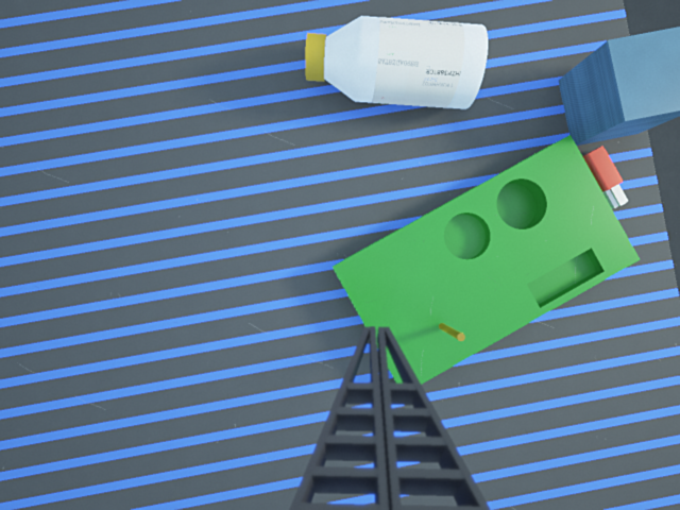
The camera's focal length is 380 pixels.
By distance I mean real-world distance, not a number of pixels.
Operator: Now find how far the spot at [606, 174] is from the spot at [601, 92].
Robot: 6.0 centimetres
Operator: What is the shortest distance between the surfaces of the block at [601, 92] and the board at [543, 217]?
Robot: 1.0 centimetres
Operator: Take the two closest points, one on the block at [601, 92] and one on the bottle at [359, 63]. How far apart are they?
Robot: 7.8 centimetres
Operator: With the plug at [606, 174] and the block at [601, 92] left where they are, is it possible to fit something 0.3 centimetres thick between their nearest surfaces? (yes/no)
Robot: yes
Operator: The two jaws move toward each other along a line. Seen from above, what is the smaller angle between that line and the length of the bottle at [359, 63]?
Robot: 3°
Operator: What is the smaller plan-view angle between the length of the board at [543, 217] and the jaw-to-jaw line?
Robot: 30°
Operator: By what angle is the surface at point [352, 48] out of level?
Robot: 33°
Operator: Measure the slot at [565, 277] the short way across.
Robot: 2.0 centimetres
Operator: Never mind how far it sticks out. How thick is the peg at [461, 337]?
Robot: 0.5 centimetres
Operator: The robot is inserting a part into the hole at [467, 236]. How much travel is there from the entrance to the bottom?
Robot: 0.9 centimetres
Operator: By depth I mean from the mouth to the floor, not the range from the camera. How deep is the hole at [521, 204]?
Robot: 1.6 centimetres
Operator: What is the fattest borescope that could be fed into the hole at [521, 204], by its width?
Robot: 3.8 centimetres
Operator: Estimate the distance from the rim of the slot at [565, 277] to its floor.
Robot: 0.8 centimetres
